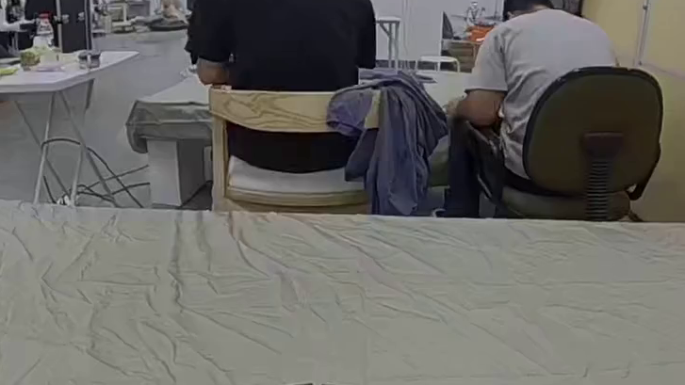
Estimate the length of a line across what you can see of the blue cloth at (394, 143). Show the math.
Actual span ≈ 27.7 cm
Opposite edges: (348, 159), (449, 125)
Apparent span = √((449 - 348)² + (159 - 125)²) = 107 px
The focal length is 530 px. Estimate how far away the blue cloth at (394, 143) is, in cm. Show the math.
Distance = focal length · actual span / apparent span = 530 · 27.7 / 107 = 137.2 cm
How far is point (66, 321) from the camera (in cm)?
70.7
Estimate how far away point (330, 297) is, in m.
0.808
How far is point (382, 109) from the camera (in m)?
1.239
